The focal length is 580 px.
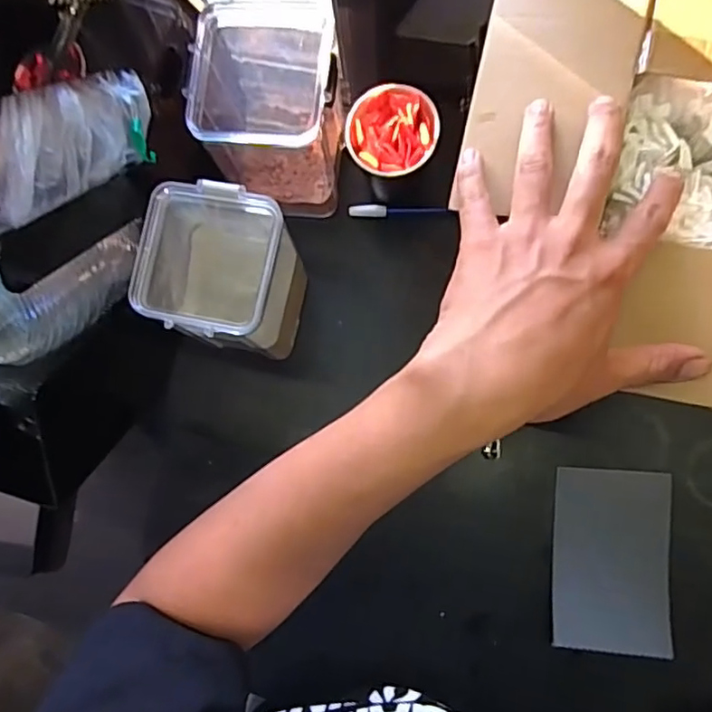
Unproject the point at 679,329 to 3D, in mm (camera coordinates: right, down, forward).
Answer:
(176, -12, 338)

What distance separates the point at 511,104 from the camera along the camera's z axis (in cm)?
36.2

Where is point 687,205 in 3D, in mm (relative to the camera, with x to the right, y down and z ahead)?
(185, -81, 358)

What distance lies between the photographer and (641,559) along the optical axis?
0.538 meters

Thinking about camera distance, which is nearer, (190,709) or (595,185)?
(190,709)

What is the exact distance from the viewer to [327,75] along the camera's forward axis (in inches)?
18.55

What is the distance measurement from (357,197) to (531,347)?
1.269 ft

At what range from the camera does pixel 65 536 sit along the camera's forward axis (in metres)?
0.575

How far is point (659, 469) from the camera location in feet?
1.802

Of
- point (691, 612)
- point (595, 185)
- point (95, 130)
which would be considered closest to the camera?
point (595, 185)

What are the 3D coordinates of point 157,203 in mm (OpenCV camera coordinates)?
(-158, -118, 464)

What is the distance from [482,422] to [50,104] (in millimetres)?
309

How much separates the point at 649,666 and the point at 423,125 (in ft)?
1.711

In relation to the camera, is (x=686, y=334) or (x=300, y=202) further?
(x=300, y=202)

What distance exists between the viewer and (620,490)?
55.2 cm

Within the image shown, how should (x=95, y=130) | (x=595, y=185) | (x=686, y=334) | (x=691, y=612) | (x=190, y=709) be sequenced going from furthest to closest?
(x=691, y=612), (x=95, y=130), (x=686, y=334), (x=595, y=185), (x=190, y=709)

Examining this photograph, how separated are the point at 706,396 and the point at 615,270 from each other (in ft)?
0.341

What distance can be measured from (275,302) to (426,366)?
0.272m

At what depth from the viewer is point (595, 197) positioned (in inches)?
12.09

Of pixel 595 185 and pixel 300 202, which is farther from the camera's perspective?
pixel 300 202

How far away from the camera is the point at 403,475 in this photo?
27.3 centimetres

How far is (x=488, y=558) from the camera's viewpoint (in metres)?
0.561

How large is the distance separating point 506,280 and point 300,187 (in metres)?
0.360
